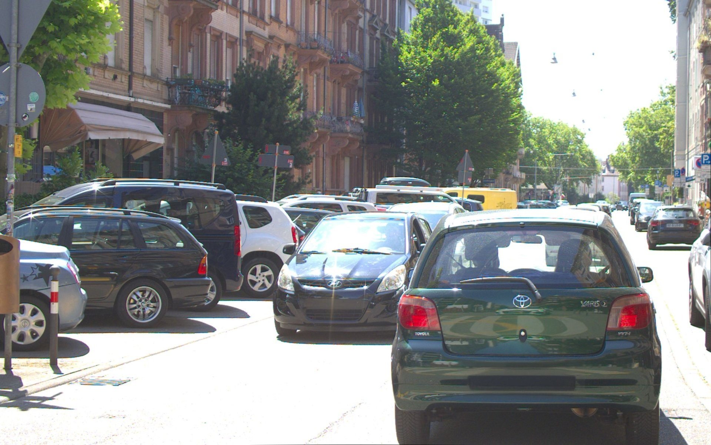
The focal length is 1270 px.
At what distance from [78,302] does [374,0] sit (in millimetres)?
55714

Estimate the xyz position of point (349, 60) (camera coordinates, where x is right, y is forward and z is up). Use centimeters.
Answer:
(-21, 6251, 769)

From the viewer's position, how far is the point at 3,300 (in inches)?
518

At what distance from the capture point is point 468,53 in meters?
70.8

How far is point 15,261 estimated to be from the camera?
43.1 ft

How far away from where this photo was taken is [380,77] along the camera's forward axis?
6945cm

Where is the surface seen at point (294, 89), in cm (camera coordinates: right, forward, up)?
(-203, 4428, 443)

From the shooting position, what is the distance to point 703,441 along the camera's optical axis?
27.2ft

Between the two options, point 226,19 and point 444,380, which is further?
point 226,19

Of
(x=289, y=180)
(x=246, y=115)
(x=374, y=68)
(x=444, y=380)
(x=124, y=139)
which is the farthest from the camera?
(x=374, y=68)

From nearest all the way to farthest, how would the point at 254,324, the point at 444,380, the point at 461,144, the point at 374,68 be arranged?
the point at 444,380 < the point at 254,324 < the point at 374,68 < the point at 461,144

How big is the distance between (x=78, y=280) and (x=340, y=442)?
5.78 m

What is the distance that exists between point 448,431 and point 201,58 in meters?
38.5

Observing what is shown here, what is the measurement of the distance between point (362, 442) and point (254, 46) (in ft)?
144

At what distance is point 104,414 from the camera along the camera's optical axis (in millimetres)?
9625

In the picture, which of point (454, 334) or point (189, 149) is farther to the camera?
point (189, 149)

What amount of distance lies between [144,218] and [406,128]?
57.1 meters

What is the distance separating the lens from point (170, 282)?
1592 cm

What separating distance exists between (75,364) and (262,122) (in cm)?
3306

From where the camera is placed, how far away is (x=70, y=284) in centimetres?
1329

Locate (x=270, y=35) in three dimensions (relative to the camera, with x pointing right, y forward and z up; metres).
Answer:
(-3.39, 52.03, 7.43)

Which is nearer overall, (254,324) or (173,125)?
(254,324)

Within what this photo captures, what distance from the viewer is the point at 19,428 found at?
9.02m
